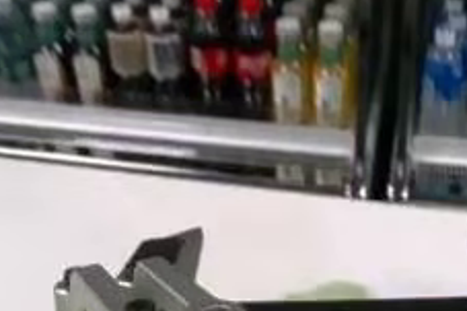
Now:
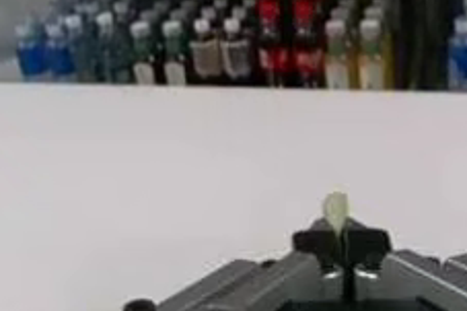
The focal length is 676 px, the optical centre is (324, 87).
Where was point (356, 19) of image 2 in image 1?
[315, 19]
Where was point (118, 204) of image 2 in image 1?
out of view
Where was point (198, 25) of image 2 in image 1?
[118, 12]
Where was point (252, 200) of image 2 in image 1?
out of view
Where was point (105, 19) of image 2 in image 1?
out of view
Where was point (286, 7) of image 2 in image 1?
out of view
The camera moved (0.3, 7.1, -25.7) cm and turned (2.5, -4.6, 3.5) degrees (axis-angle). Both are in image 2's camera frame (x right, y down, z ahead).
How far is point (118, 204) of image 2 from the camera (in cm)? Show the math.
Same point in image 1: out of view, so can't triangulate
Depth by eye ≈ 49.2 cm
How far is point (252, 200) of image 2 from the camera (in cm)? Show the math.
Same point in image 1: out of view, so can't triangulate
Depth by eye ≈ 48.3 cm
